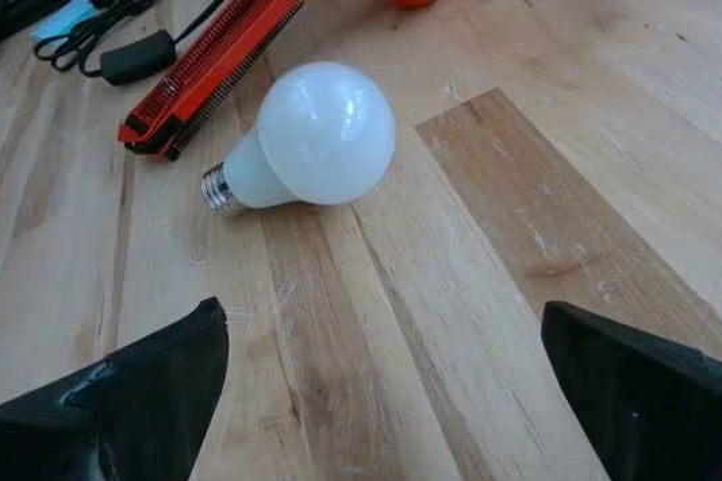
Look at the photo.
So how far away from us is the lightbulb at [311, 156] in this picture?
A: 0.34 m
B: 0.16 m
B
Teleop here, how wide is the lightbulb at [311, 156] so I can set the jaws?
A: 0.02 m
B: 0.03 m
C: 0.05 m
C
